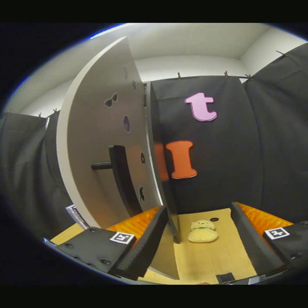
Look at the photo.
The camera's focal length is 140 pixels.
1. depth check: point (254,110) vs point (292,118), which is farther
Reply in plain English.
Point (254,110) is more distant.
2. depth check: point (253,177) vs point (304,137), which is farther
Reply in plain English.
Point (253,177) is more distant.
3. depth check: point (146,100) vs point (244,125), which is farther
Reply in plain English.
Point (244,125) is more distant.
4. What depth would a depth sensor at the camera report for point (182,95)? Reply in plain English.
About 88.3 centimetres from the camera.
